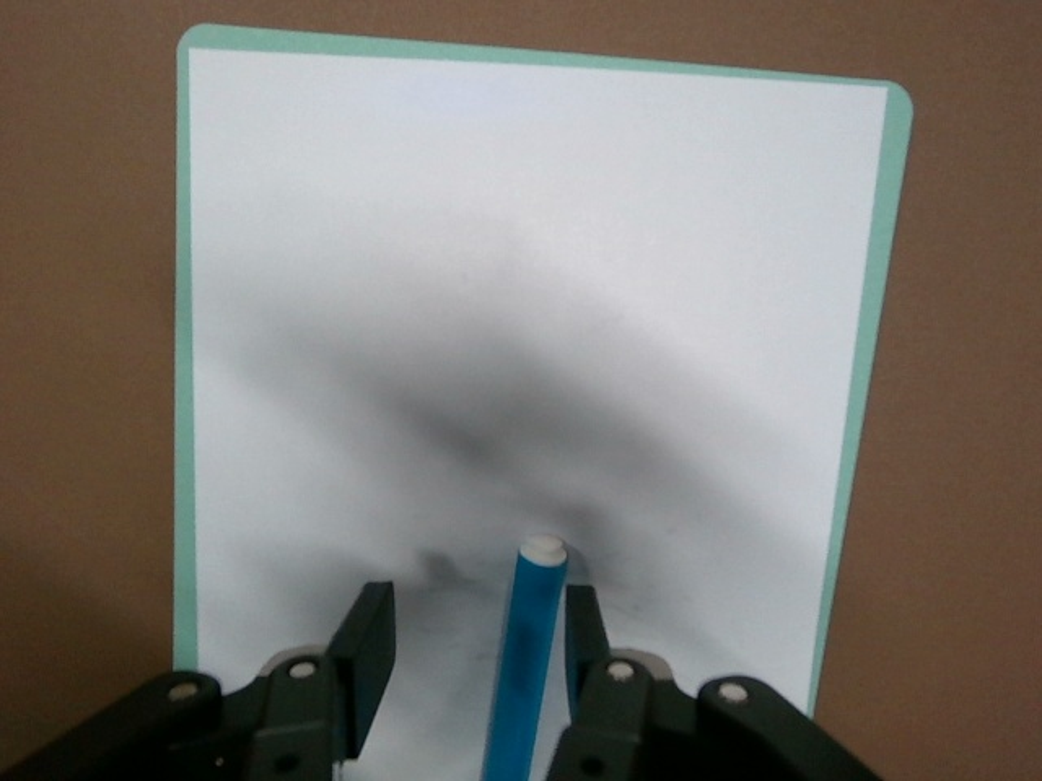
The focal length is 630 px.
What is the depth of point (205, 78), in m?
0.192
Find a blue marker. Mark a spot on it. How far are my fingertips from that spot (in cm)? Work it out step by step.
Where the fingertips would meet: pixel (483, 622), depth ≈ 16.4 cm
Blue marker: pixel (541, 565), depth ≈ 19.6 cm
Ahead = object depth − fingertip depth = 19.6 − 16.4 = 3.2 cm
Right of the fingertips ≈ 1.6 cm
Down from the fingertips ≈ -0.6 cm
Total distance = √(ahead² + right² + down²) = √(3.2² + 1.6² + (-0.6)²) = 3.6 cm
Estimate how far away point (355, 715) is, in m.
0.123
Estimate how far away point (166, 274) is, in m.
0.201
